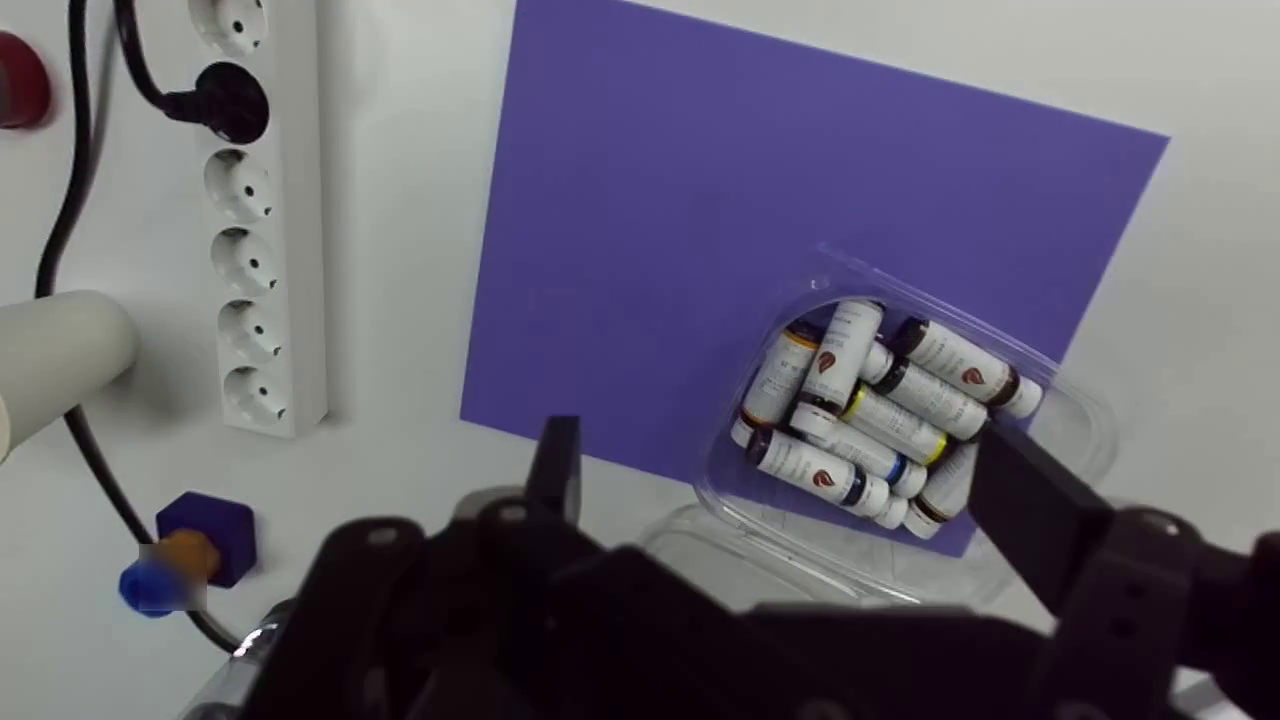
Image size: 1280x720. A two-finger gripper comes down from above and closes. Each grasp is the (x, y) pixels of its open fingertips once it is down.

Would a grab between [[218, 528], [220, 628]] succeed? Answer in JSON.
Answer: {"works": false, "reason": "slips"}

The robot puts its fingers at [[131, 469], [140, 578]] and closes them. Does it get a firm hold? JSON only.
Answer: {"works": false, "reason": "slips"}

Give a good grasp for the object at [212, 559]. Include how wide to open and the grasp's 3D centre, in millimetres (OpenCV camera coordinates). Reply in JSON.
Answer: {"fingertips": [[136, 532], [224, 606]], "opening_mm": 74, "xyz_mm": [-307, 137, 488]}

